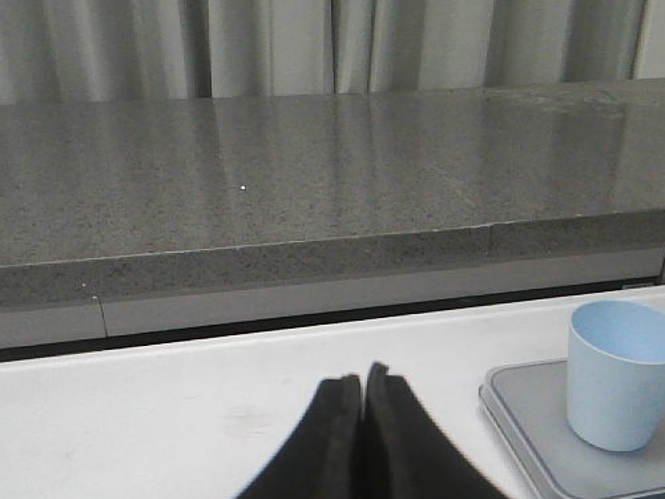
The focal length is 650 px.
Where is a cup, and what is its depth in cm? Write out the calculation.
Location: (619, 374)
Opposite edges: (593, 445), (640, 304)
Size in the image = sqrt((640 - 593)^2 + (445 - 304)^2) = 149 px
Real size ≈ 10.2 cm
Distance from the camera = focal length * real size / size in the image = 650 * 10.2 / 149 = 44.5 cm
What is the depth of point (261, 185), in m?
0.742
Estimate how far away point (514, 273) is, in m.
0.692
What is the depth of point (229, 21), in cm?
110.6
